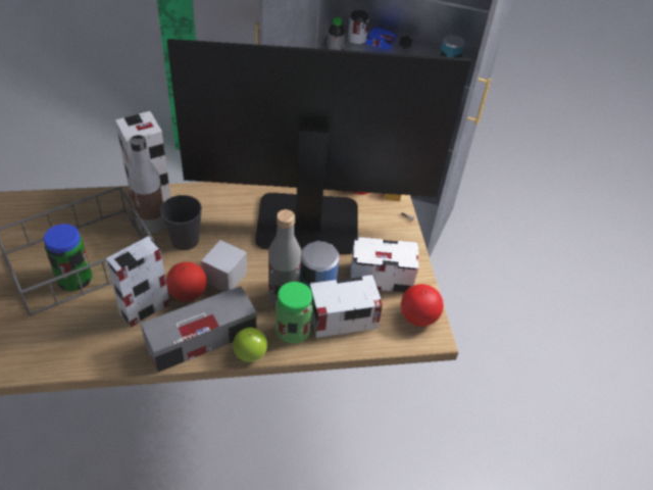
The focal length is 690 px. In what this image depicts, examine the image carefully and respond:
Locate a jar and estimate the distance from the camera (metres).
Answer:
(67,256), 1.269 metres

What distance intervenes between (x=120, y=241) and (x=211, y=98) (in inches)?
15.22

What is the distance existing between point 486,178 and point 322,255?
1737mm

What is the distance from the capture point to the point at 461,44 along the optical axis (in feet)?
7.571

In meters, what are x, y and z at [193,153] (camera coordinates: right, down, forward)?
(-0.266, -0.182, 1.368)

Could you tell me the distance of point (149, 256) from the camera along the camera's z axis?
47.66 inches

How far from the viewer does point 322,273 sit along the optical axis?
4.240 ft

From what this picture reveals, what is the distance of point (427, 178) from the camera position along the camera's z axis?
1399 millimetres

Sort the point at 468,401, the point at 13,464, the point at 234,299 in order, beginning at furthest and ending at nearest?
the point at 468,401 → the point at 13,464 → the point at 234,299

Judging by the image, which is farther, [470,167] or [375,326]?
[470,167]

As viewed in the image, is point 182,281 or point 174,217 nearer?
point 182,281

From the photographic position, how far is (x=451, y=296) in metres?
2.443

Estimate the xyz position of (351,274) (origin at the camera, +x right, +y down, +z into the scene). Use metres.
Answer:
(0.050, 0.058, 1.381)

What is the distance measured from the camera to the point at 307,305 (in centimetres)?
123.0

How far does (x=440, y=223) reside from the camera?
246.6cm

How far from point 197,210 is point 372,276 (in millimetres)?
387

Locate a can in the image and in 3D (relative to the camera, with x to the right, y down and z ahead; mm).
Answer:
[318, 263], at (-14, 35, 1292)

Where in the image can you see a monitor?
(314, 127)

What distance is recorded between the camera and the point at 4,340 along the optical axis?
49.65 inches

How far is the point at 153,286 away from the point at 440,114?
2.034ft

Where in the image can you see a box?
(139, 281)
